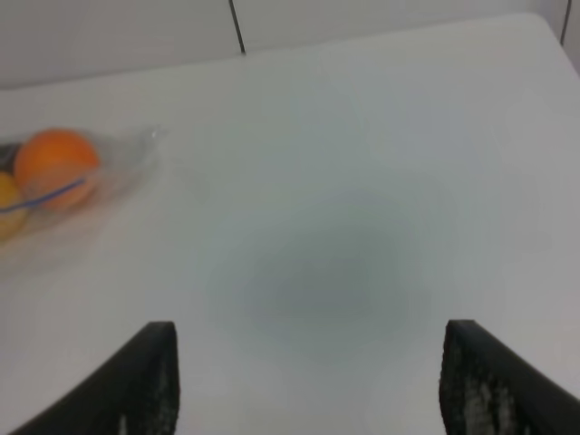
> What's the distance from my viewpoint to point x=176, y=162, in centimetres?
About 55.9 centimetres from the camera.
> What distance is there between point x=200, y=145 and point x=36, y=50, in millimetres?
Around 273 millimetres, point to point.
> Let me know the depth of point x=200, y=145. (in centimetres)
Maybe 57.2 centimetres.
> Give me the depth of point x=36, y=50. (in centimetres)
The depth is 67.6 centimetres.
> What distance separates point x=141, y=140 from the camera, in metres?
0.593 metres.
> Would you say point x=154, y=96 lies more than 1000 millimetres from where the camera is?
No.
